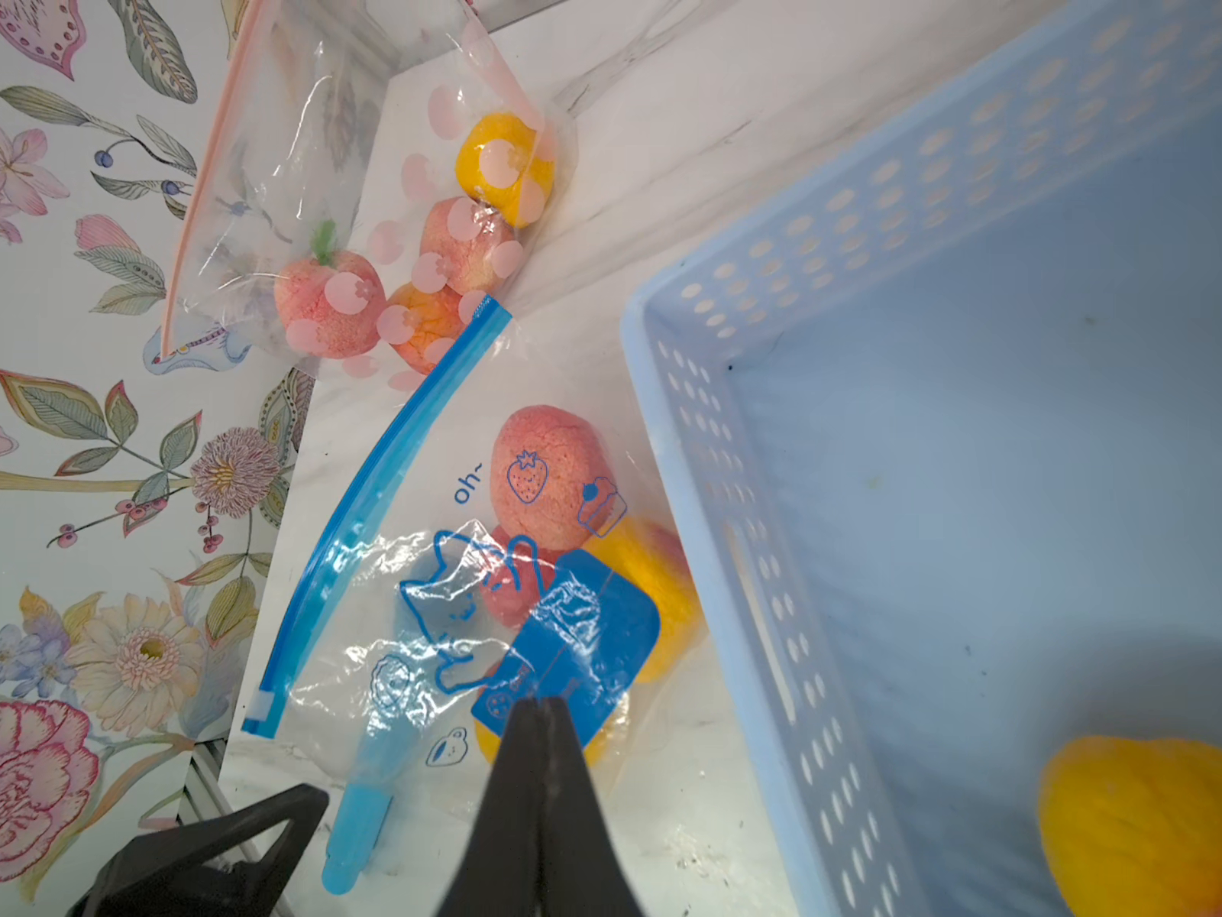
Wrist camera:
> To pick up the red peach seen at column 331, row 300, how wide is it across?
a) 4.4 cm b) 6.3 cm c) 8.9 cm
b)
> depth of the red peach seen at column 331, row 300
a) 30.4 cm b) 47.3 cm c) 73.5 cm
a)
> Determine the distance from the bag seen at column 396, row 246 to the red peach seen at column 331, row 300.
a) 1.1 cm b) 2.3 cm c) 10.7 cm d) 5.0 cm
d)
